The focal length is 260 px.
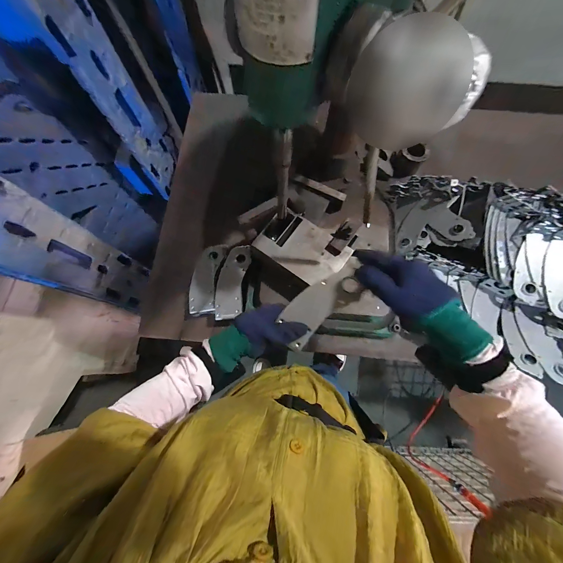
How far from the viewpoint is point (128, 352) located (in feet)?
3.862

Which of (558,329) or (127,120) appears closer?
(558,329)

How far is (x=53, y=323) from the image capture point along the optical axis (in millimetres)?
740

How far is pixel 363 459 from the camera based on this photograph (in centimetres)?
22.9

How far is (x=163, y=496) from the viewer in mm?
188

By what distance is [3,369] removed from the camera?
62.8 centimetres

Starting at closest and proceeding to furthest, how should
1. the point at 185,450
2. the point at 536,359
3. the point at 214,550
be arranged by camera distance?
the point at 214,550
the point at 185,450
the point at 536,359

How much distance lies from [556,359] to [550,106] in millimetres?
1286

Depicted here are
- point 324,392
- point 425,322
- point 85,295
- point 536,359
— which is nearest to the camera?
point 425,322

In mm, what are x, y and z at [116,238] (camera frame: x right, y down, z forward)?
(-578, -152, 894)

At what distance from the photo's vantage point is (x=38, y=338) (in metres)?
0.704

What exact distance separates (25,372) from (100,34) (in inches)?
33.45

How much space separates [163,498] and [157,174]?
0.901 m

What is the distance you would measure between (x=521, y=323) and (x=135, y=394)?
0.761 metres

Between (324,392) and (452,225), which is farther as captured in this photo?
(452,225)

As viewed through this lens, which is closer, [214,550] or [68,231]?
[214,550]

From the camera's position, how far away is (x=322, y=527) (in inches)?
7.24

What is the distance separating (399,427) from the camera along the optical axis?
4.123ft

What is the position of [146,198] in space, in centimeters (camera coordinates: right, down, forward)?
(-51.4, -31.4, 97.1)

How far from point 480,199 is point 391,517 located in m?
0.714

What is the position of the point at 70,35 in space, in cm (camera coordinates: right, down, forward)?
(-41.5, -48.4, 50.3)

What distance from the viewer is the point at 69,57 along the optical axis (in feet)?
1.658

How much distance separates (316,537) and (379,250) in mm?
553
